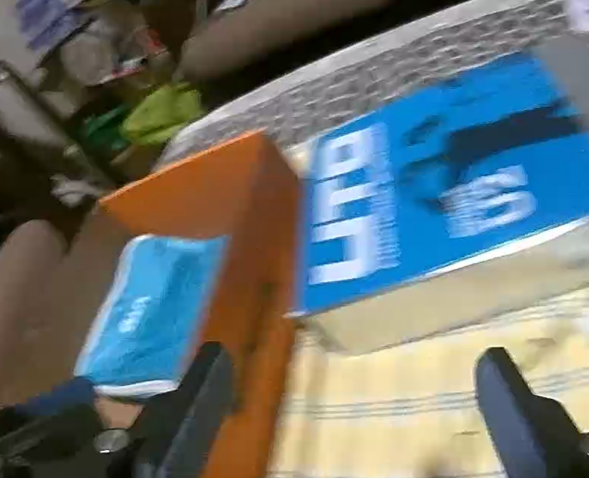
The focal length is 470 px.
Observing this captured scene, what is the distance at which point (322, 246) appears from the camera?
27.5cm

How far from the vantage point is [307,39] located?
1.015 metres

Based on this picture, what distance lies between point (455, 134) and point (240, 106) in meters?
0.437

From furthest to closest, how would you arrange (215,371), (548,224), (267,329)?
(267,329) → (548,224) → (215,371)

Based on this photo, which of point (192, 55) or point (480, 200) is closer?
point (480, 200)

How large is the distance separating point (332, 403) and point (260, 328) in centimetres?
6.3

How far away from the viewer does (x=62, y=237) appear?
100.1cm

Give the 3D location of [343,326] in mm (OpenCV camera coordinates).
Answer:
(27, 49, 256)

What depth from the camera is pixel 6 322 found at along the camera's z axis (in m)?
0.826

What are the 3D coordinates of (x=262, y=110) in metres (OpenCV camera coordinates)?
(-0.045, -0.169, 0.595)

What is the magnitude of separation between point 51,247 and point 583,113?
104.7cm

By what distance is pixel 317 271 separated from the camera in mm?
265

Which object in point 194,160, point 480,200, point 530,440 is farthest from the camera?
point 194,160

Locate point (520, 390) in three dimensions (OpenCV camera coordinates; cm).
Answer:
(4.8, 3.4, 8.8)

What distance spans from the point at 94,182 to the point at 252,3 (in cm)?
75.2

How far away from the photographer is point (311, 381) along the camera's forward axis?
0.927 ft

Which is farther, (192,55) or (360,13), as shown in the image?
(192,55)

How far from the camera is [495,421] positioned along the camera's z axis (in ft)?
0.309

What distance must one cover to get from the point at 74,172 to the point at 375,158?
1404 mm

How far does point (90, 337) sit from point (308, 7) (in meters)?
0.847

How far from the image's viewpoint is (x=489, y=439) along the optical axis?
0.654ft

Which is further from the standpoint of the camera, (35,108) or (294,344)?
(35,108)

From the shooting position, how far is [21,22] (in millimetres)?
1554
